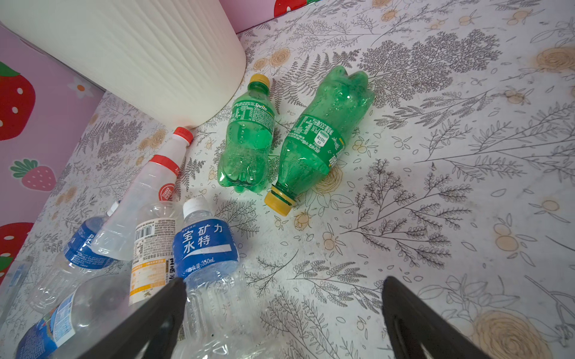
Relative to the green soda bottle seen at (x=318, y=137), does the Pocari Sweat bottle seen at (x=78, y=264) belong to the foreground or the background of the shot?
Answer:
The background.
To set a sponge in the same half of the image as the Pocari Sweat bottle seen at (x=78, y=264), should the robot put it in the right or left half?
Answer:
Left.
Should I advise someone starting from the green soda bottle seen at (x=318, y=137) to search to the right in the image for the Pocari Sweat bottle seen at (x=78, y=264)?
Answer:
No.
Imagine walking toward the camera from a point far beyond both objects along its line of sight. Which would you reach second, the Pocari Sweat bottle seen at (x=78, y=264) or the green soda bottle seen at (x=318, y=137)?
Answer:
The green soda bottle.
